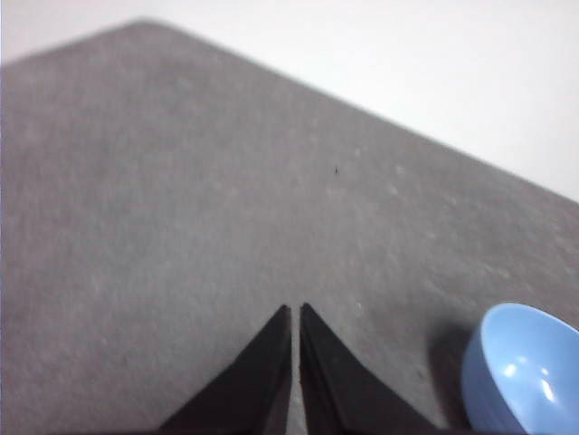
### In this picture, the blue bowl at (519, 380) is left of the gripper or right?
right

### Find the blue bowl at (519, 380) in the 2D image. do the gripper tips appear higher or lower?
higher

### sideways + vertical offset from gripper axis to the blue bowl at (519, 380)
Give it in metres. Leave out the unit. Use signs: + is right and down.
(0.16, 0.14)

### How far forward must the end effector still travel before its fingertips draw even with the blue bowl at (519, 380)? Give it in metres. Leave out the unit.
0.13

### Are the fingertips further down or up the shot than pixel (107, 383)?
up

